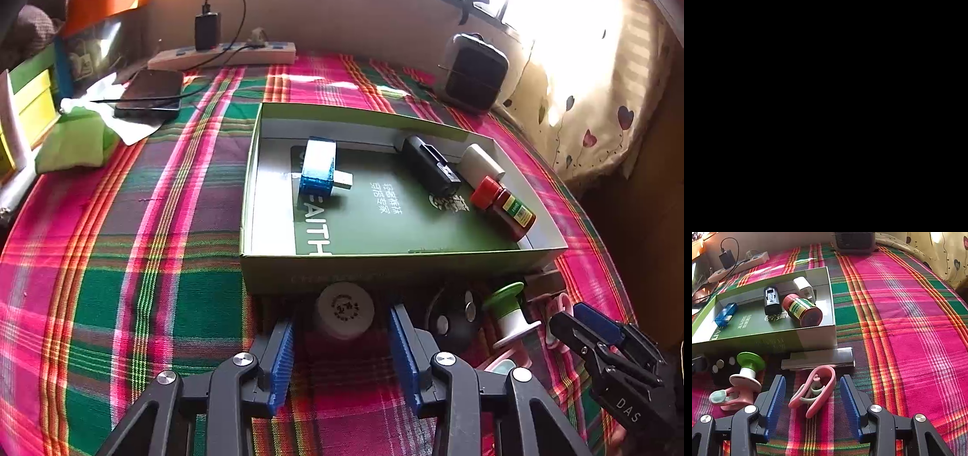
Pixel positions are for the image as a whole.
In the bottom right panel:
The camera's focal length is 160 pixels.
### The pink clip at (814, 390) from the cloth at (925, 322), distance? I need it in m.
About 0.168 metres apart.

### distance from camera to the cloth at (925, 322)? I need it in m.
Looks like 0.182 metres.

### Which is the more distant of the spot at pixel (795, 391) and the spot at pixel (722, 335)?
I'd go with the spot at pixel (722, 335).

